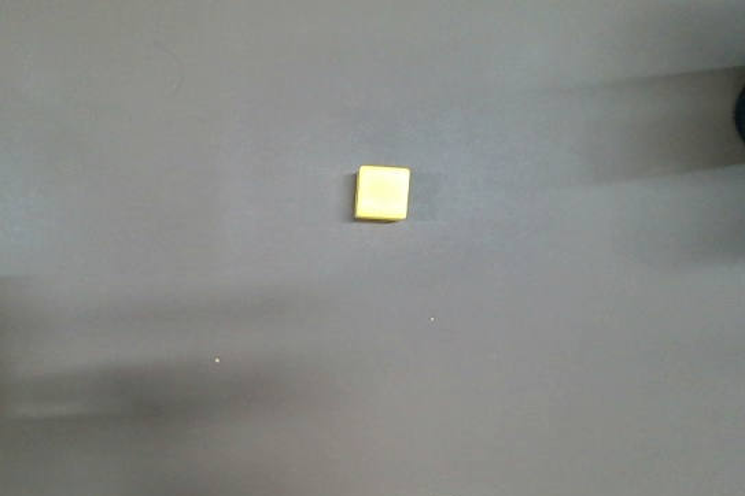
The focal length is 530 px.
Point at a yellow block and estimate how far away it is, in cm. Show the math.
Location: (382, 187)
Opposite edges: (380, 220), (384, 168)
Size in pixels = √((384 - 380)² + (220 - 168)²) = 52 px
True size ≈ 5.1 cm
Distance = focal length × true size / size in pixels = 530 × 5.1 / 52 = 52.0 cm
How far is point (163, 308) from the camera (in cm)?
60.0
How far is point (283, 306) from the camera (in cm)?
59.4
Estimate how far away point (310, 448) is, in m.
0.620
